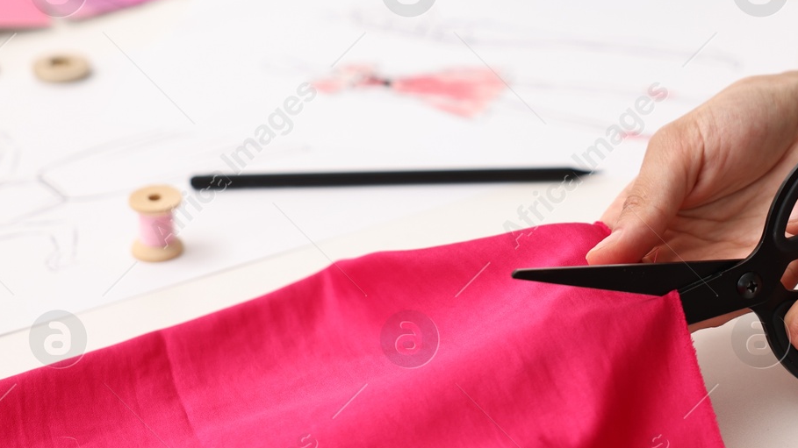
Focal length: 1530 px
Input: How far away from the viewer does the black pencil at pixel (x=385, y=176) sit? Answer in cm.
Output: Estimated at 66.4 cm.
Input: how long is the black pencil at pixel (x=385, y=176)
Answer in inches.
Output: Around 6.9 in long.
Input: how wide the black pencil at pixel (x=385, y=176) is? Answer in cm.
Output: Around 0.6 cm across.
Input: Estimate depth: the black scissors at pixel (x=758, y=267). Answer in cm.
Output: Close to 54.5 cm.
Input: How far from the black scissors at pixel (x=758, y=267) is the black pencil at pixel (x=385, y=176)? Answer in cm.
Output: Around 19.2 cm.
